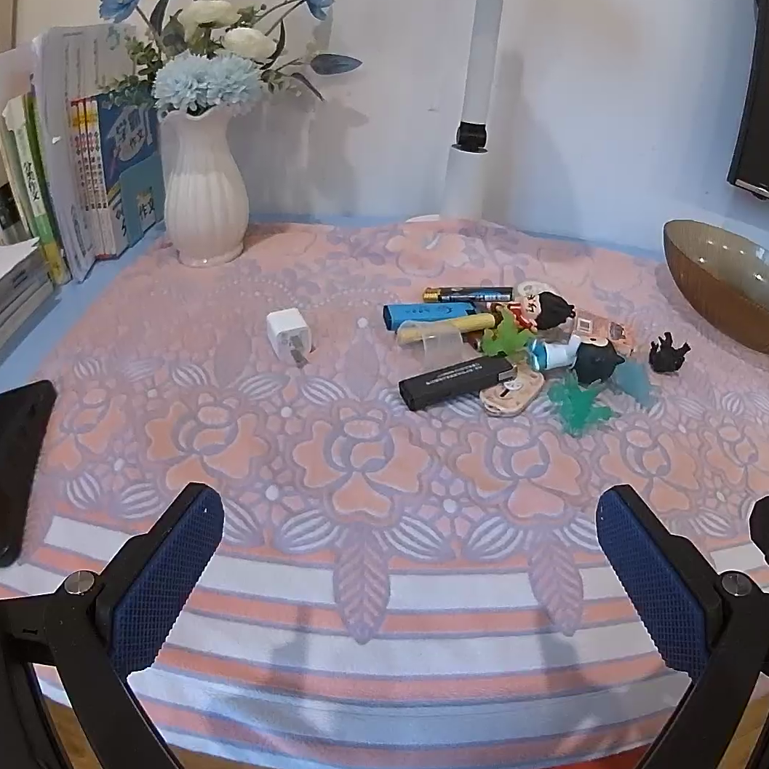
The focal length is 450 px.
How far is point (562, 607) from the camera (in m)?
0.190
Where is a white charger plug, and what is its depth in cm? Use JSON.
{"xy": [289, 335], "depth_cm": 31.8}
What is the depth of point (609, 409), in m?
0.305
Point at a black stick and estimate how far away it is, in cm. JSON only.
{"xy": [456, 383], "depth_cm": 29.9}
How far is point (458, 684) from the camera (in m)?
0.160
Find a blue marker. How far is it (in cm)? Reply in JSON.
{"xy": [425, 313], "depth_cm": 37.2}
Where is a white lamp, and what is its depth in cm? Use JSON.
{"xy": [484, 91], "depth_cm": 41.7}
